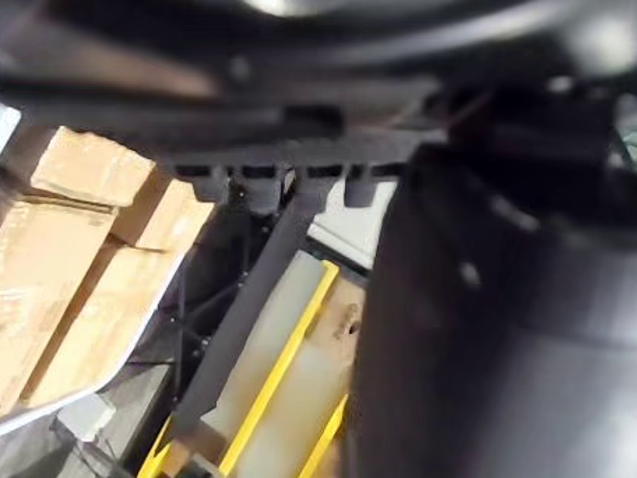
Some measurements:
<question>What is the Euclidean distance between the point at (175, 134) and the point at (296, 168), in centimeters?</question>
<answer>About 3.4 cm</answer>
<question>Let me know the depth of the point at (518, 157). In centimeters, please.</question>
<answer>About 4.8 cm</answer>
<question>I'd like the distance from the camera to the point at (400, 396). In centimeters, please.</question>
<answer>About 5.2 cm</answer>
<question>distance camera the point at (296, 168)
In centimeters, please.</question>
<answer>About 9.4 cm</answer>
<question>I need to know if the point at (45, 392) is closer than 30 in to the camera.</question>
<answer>Yep</answer>
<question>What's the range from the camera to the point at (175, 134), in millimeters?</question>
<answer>About 65 mm</answer>
